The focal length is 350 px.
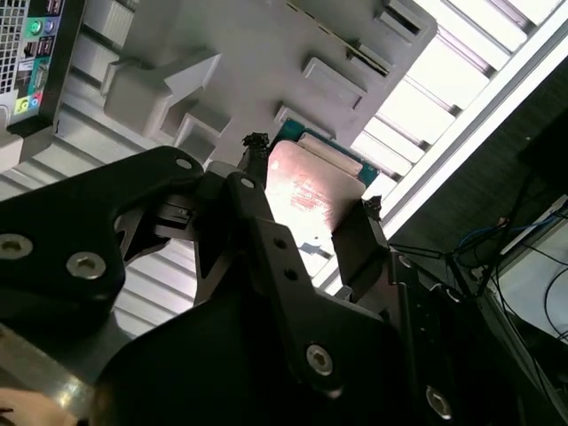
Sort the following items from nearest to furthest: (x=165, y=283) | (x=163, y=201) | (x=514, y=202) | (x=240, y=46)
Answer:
(x=163, y=201)
(x=240, y=46)
(x=165, y=283)
(x=514, y=202)

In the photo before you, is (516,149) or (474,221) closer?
(516,149)

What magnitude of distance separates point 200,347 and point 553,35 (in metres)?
0.359

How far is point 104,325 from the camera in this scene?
6.5cm

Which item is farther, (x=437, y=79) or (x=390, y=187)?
(x=390, y=187)

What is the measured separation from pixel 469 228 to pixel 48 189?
146.5cm

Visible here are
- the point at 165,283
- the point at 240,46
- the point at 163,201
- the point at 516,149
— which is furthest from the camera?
the point at 516,149

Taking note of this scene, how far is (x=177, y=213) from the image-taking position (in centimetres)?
10.4

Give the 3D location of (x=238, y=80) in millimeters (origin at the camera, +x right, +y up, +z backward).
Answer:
(-39, 116, -311)

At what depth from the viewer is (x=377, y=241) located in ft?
0.420

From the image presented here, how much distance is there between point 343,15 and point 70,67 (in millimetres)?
250

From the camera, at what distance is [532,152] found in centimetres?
115.4

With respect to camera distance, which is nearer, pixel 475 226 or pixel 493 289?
pixel 493 289

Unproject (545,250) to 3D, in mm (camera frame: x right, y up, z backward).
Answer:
(889, -133, -1177)

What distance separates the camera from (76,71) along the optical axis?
1.065ft

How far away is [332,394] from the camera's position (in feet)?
0.191

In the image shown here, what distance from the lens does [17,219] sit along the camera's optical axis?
0.064 meters

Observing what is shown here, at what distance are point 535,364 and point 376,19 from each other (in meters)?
1.140

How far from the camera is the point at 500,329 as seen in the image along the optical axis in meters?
1.068

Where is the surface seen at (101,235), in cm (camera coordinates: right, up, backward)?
(-3.6, -0.5, -7.1)

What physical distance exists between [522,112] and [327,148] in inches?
49.50

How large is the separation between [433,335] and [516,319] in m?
1.651

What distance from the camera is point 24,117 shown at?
312 mm
